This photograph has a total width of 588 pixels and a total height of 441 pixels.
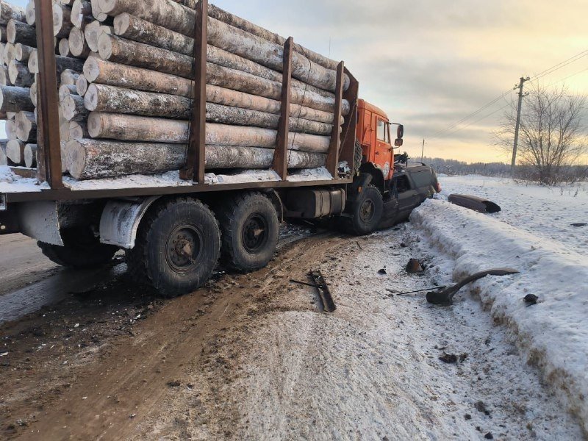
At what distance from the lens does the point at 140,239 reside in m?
4.34

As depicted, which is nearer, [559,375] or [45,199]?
[559,375]

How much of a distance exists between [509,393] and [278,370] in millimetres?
1813

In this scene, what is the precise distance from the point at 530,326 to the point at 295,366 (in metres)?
2.05

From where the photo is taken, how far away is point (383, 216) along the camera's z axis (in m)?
9.85

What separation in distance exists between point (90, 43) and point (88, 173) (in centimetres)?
136

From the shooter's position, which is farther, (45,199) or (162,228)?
(162,228)

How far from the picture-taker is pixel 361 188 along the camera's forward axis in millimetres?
8977

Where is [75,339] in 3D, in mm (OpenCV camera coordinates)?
(-2166, 1176, 3707)

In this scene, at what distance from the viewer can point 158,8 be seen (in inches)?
160

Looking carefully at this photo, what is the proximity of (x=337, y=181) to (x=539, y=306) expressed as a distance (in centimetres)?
486

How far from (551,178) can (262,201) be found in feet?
66.5

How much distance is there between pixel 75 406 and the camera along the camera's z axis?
2709 millimetres

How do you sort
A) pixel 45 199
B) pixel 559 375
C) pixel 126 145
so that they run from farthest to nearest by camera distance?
pixel 126 145
pixel 45 199
pixel 559 375

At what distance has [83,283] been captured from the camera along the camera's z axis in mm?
5270

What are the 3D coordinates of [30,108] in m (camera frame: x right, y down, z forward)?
(-2.96, -1.26, 4.21)

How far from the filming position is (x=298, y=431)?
2531 mm

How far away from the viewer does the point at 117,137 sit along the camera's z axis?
399cm

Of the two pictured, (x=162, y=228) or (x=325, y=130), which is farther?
(x=325, y=130)

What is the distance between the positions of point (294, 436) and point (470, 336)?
224cm

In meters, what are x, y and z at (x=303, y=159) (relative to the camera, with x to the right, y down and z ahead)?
(0.19, -1.14, 7.03)

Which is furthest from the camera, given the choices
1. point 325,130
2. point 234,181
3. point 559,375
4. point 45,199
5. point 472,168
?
point 472,168

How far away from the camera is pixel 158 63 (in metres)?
4.21
